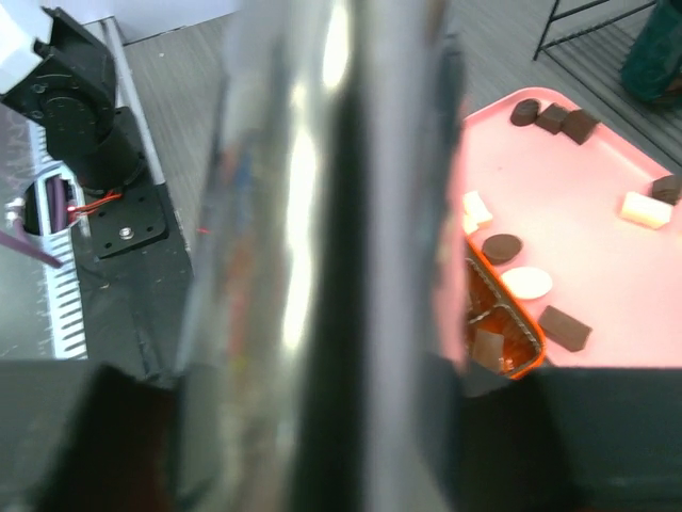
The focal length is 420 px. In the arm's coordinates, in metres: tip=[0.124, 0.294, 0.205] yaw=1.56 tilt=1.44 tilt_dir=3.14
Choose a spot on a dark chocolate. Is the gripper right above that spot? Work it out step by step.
Dark chocolate: pixel (562, 328)
Spot straight below the gripper: (355, 414)
Gap right in the image ~ 0.158 m
Gap up in the image ~ 0.060 m
Image right, in the arm's axes = (cos(yaw), sin(yaw)) = (cos(1.56), sin(1.56)) = (0.011, 1.000)
Image up, in the arm's axes = (-sin(yaw), cos(yaw)) = (-1.000, 0.011)
Move = gap right * image right + gap up * image up = 0.158 * (0.011, 1.000) + 0.060 * (-1.000, 0.011) = (-0.058, 0.159) m
New position = tip + move = (0.124, 0.294) + (-0.058, 0.159) = (0.066, 0.453) m
Distance to move = sqrt((-0.058)**2 + 0.159**2) = 0.169 m
Lined up (within 0.02 m)? 0.169 >= 0.02, so no
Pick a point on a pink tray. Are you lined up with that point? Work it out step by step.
Pink tray: pixel (552, 191)
Spot straight below the gripper: (355, 414)
Gap right in the image ~ 0.190 m
Gap up in the image ~ 0.201 m
Image right, in the arm's axes = (cos(yaw), sin(yaw)) = (cos(1.56), sin(1.56)) = (0.011, 1.000)
Image up, in the arm's axes = (-sin(yaw), cos(yaw)) = (-1.000, 0.011)
Move = gap right * image right + gap up * image up = 0.190 * (0.011, 1.000) + 0.201 * (-1.000, 0.011) = (-0.199, 0.192) m
New position = tip + move = (0.124, 0.294) + (-0.199, 0.192) = (-0.075, 0.486) m
Distance to move = sqrt((-0.199)**2 + 0.192**2) = 0.277 m
Lined up (within 0.02 m)? 0.277 >= 0.02, so no
